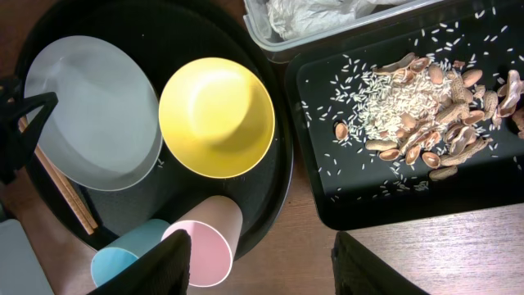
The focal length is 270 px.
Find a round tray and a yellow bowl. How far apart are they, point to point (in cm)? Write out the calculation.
Round tray: at (169, 33), depth ~ 29.9 cm
Yellow bowl: at (215, 113), depth ~ 30.4 cm
Difference across the image ~ 10.4 cm
Depth difference = 30.4 - 29.9 = 0.5 cm
Straight-line distance = sqrt(difference across the image**2 + depth difference**2) = sqrt(10.4**2 + 0.5**2) = 10.4 cm
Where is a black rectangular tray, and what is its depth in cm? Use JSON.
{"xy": [355, 206], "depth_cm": 30.8}
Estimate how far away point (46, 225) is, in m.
0.41
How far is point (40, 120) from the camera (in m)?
0.29
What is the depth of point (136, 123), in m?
0.33
